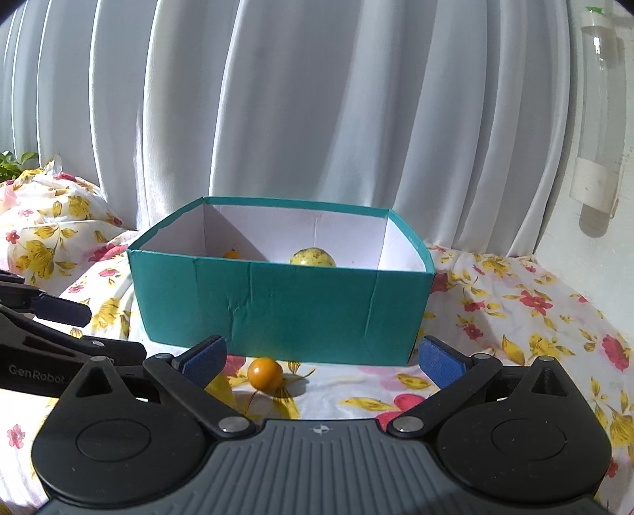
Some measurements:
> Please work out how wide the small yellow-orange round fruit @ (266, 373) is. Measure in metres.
about 0.033 m
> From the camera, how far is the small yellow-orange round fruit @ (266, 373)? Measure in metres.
about 0.232 m
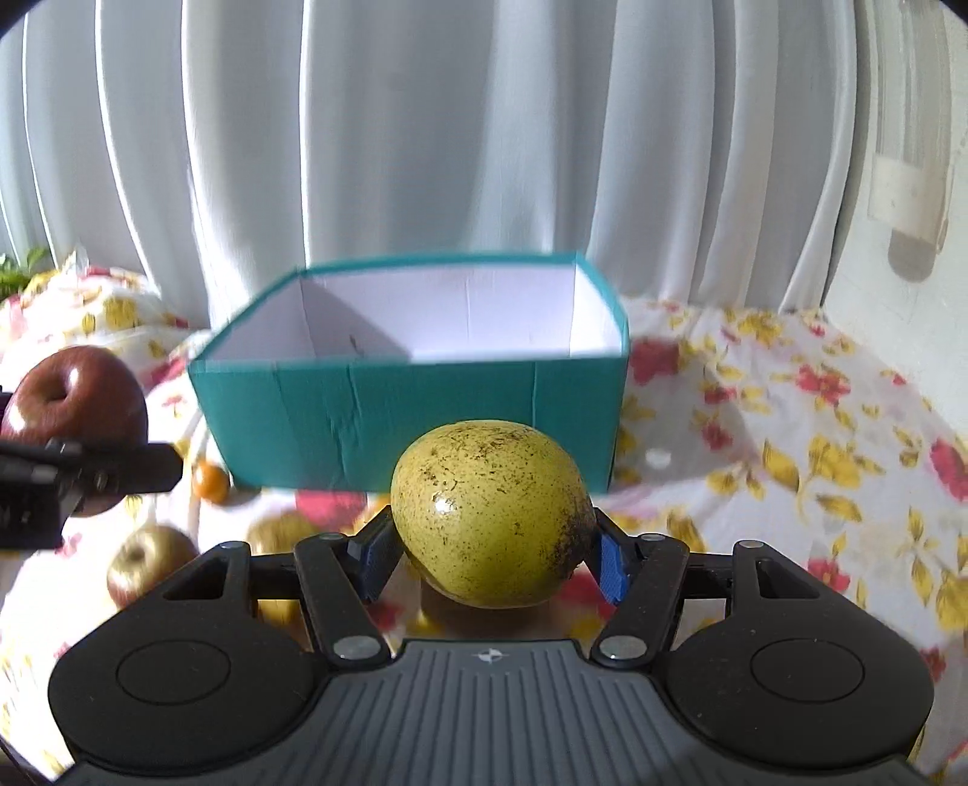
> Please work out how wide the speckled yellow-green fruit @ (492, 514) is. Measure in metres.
about 0.051 m
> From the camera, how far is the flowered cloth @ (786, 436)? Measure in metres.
about 0.334 m
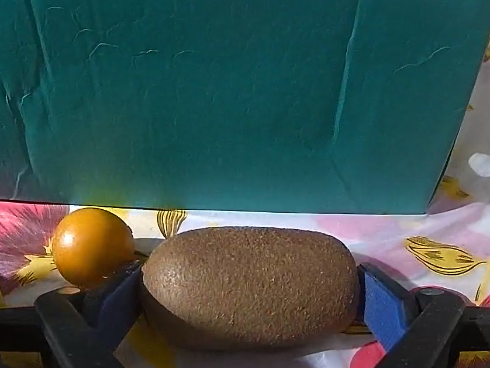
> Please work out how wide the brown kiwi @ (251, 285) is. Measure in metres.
about 0.036 m
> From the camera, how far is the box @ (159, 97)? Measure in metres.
about 0.144 m
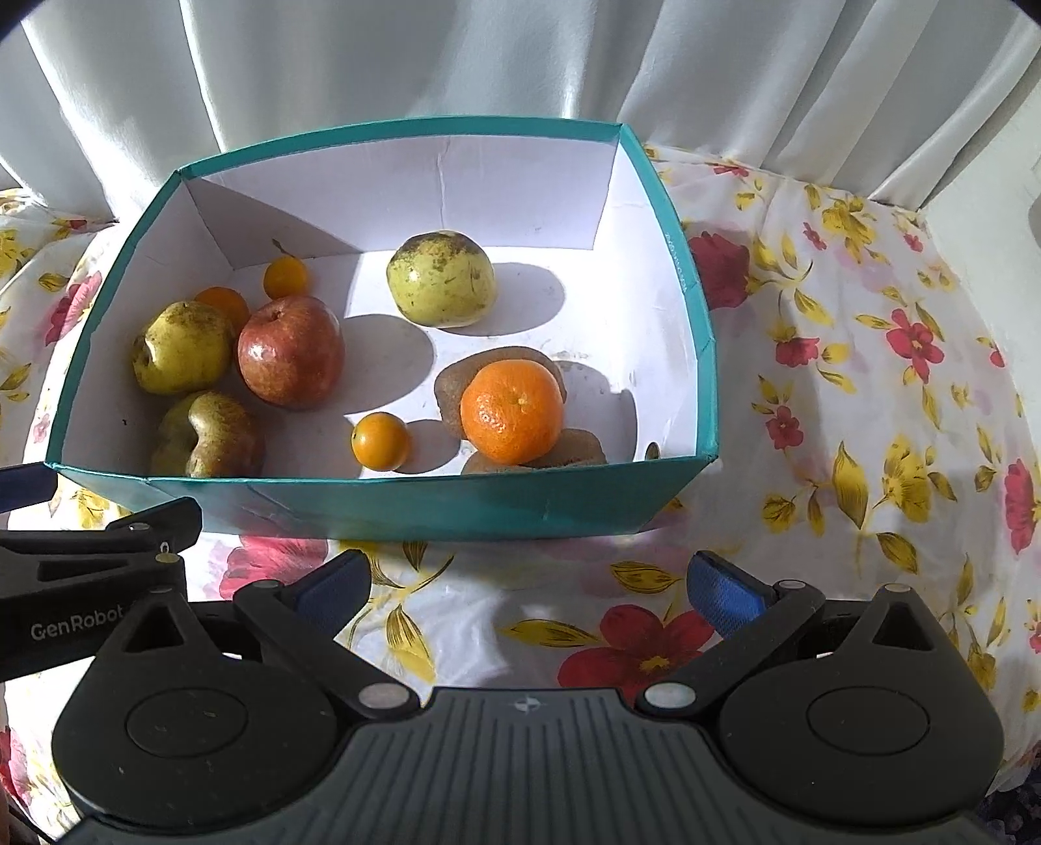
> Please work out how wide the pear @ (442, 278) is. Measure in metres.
about 0.059 m
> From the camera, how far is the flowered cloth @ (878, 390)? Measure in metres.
about 0.291 m
